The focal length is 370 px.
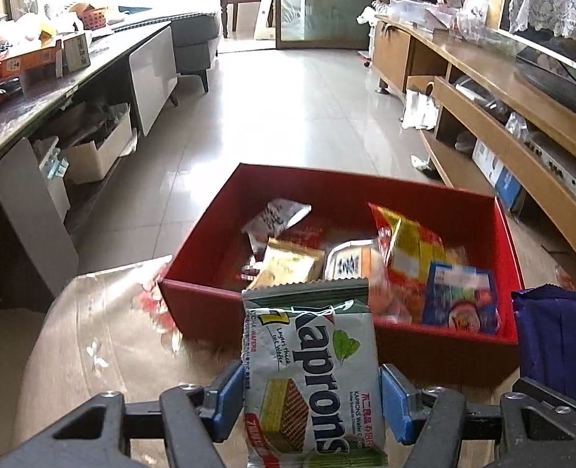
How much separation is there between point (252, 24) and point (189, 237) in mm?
3319

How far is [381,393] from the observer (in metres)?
0.127

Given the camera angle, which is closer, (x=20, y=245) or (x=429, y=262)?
(x=429, y=262)

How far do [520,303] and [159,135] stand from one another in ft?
4.386

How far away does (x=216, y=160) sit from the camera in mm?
1116

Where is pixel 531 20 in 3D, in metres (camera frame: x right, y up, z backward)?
(0.569, 0.553, -0.641)

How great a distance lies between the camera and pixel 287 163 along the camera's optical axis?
3.569 feet

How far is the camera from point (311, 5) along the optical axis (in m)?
2.318

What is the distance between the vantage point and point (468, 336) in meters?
0.217

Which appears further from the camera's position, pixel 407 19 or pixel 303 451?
pixel 407 19

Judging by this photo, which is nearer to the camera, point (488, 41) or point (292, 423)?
point (292, 423)

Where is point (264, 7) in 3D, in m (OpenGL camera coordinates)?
(-0.221, 1.871, -2.614)

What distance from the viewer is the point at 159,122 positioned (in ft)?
4.581

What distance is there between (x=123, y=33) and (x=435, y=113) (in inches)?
45.96

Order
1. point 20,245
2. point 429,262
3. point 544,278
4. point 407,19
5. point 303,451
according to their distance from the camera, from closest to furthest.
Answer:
point 303,451
point 429,262
point 544,278
point 20,245
point 407,19

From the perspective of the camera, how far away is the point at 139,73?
38.42 inches

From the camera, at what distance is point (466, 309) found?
0.262 meters

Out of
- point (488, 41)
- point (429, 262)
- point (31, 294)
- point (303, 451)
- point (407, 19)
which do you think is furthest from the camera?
point (407, 19)

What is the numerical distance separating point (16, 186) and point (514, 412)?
586 mm

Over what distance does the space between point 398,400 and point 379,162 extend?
3.450 feet

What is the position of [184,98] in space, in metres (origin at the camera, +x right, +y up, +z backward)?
(-0.492, 0.647, -1.613)

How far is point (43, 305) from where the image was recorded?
1.727 feet

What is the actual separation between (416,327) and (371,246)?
93 mm
